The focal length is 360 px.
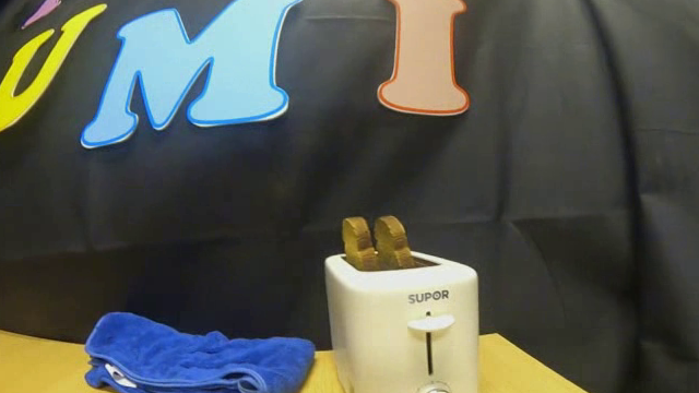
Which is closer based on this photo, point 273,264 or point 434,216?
point 273,264

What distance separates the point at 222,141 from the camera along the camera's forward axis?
0.462m

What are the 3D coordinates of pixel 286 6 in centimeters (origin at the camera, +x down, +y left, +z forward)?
(-36.0, 12.2, 49.8)

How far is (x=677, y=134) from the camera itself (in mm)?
340

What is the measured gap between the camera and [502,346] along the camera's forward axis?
1.415 feet

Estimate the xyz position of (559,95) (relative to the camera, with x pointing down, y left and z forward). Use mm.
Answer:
(-219, -347, 512)

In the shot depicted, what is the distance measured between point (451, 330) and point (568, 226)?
0.336 m

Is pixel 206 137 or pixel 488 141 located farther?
pixel 488 141

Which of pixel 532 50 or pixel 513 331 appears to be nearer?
pixel 513 331

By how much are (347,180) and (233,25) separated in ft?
1.145

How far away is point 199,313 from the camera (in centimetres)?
45.5

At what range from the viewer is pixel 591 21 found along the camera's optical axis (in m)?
0.493

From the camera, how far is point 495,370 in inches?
13.76

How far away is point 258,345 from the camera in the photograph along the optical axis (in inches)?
16.52

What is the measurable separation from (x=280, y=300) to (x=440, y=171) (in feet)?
1.057

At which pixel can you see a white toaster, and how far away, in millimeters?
(403,337), 253 millimeters

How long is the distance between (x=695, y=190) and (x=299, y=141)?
564mm

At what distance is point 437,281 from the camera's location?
10.43 inches

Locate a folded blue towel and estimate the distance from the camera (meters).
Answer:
[196,365], 0.356 meters
